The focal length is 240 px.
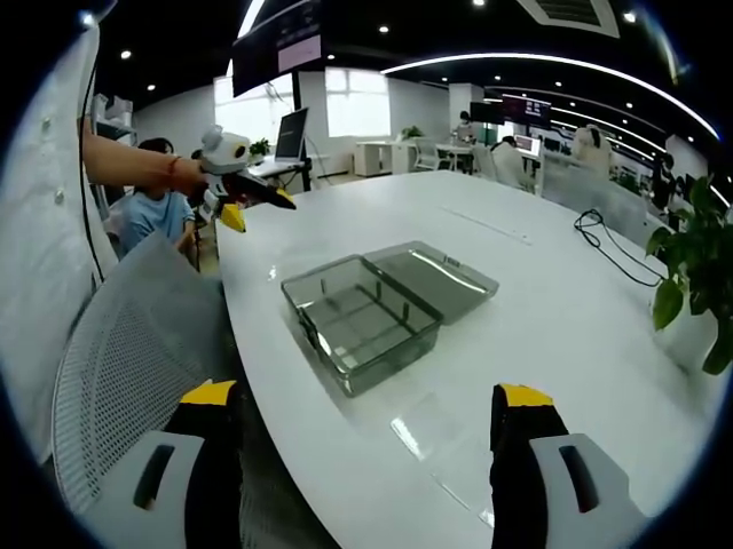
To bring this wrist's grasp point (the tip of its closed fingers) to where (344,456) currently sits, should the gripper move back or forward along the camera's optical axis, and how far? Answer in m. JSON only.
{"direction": "forward", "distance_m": 0.031}

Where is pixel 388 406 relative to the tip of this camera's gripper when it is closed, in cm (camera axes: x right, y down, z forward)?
(1.5, 5.3, 7.1)

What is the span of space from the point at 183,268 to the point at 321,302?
0.214 m

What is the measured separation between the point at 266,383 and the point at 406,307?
0.574 feet

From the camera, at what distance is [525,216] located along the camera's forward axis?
0.605 meters

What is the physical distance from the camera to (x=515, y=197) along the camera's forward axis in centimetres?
80.0

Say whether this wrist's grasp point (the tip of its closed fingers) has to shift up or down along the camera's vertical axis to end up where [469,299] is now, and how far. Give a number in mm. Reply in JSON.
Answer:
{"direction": "up", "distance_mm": 38}

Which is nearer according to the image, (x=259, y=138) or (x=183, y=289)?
(x=183, y=289)

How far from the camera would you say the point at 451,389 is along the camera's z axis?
205mm

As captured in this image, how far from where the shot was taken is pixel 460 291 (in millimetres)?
293

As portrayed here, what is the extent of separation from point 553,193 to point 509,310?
5.427 ft

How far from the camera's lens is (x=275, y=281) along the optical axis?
14.52 inches

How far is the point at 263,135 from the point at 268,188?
15.539 ft

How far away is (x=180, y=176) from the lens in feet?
0.933

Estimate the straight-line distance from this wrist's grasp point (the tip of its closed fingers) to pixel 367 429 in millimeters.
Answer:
84

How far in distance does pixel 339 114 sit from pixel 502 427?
5637 millimetres

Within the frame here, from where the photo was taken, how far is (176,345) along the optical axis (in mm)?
193

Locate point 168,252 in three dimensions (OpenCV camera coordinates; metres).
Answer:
(-0.278, -0.039, 0.253)

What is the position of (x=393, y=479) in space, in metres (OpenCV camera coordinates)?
(0.020, 0.154, 0.138)

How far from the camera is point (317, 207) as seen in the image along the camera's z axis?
2.249 ft

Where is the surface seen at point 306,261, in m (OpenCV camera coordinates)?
(-0.109, -0.033, 0.419)

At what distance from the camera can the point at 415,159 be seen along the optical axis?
140.29 inches

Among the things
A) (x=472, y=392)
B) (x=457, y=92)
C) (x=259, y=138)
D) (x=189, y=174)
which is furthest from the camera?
(x=457, y=92)

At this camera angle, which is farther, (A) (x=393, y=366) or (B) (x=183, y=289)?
(B) (x=183, y=289)

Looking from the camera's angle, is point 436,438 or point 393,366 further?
point 393,366

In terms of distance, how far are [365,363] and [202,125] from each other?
5.284 m

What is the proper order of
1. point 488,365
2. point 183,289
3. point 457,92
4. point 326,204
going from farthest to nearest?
point 457,92
point 326,204
point 183,289
point 488,365
